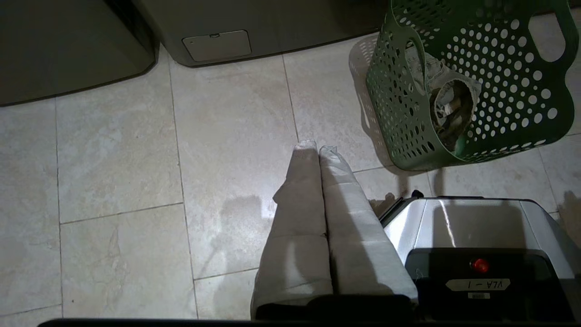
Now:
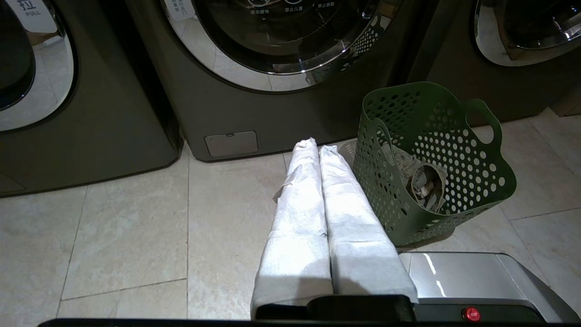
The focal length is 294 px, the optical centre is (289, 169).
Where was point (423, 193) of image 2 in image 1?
[446, 111]
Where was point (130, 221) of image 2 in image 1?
[112, 141]
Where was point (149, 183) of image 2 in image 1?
[126, 95]
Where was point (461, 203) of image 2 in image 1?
[489, 127]
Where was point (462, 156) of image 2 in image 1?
[507, 72]
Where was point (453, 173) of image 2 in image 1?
[488, 91]
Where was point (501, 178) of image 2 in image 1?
[553, 109]
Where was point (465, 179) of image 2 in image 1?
[503, 101]
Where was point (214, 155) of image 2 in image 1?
[197, 59]
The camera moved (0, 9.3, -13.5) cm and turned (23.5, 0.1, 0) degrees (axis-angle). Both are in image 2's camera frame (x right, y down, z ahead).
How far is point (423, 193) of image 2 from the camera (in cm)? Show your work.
In image 1: (446, 111)
Lens distortion: small
Without the rotation = (446, 111) rotated by (-23.5, -0.1, 0) degrees = (446, 233)
Parallax in y = 233 − 193 = 40 px
Pixels from centre = 233 − 169 = 64 px
Depth = (focal length × move down − pixels from centre × move ahead) ÷ parallax = (294 × 9.3 − 64 × (-13.5)) ÷ 40 = (2734.2 − (-864)) ÷ 40 = 3598.2 ÷ 40 = 90.0 cm
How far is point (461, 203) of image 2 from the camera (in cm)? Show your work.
In image 1: (489, 127)
Lens distortion: small
Without the rotation = (489, 127) rotated by (-23.5, -0.1, 0) degrees = (494, 250)
Parallax in y = 250 − 203 = 47 px
Pixels from centre = 250 − 169 = 81 px
Depth = (focal length × move down − pixels from centre × move ahead) ÷ parallax = (294 × 9.3 − 81 × (-13.5)) ÷ 47 = (2734.2 − (-1093.5)) ÷ 47 = 3827.7 ÷ 47 = 81.4 cm
